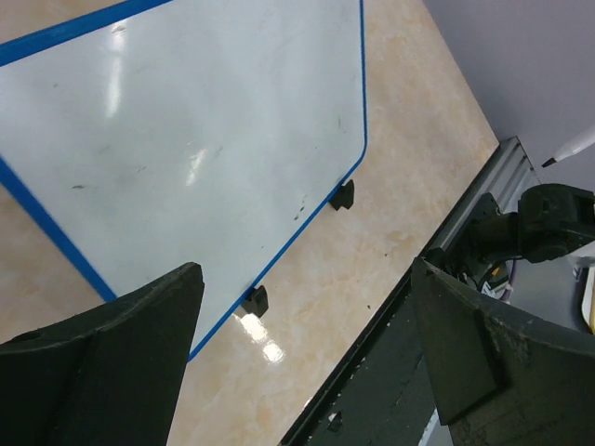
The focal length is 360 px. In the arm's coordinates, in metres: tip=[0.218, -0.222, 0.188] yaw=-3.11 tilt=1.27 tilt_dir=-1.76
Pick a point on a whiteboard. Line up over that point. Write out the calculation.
Whiteboard: pixel (187, 132)
Spot straight below the gripper: (182, 307)
Gap right in the picture: about -0.040 m
Gap up in the picture: about 0.081 m
Picture right, in the arm's axes = (cos(yaw), sin(yaw)) = (cos(-3.11), sin(-3.11)) = (-1.000, -0.032)
Picture up, in the arm's axes = (-sin(yaw), cos(yaw)) = (0.032, -1.000)
Move = gap right * picture right + gap up * picture up = -0.040 * (-1.000, -0.032) + 0.081 * (0.032, -1.000) = (0.043, -0.080) m
New position = tip + move = (0.218, -0.222) + (0.043, -0.080) = (0.261, -0.302) m
Distance to move = sqrt(0.043^2 + (-0.080)^2) = 0.091 m
Lined up before the move (within 0.02 m)? 0.091 >= 0.02, so no
